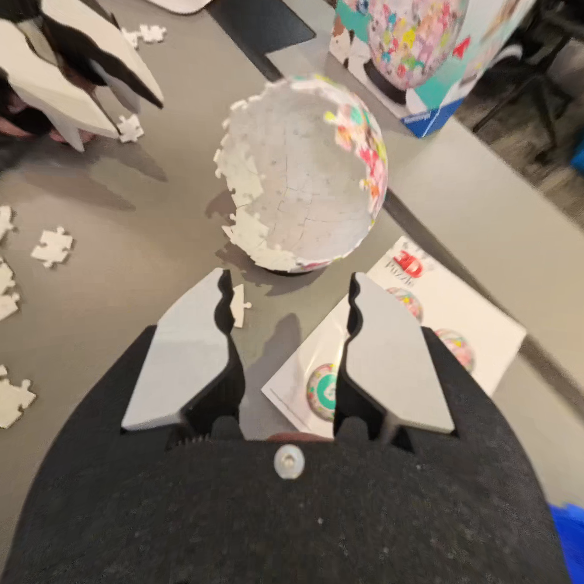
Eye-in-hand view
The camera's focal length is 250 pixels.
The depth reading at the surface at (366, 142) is 135 mm.
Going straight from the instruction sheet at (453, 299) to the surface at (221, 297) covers 236 mm.
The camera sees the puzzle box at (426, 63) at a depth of 260 mm.
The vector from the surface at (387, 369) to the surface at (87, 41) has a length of 274 mm.
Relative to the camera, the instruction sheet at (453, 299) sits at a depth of 243 mm.
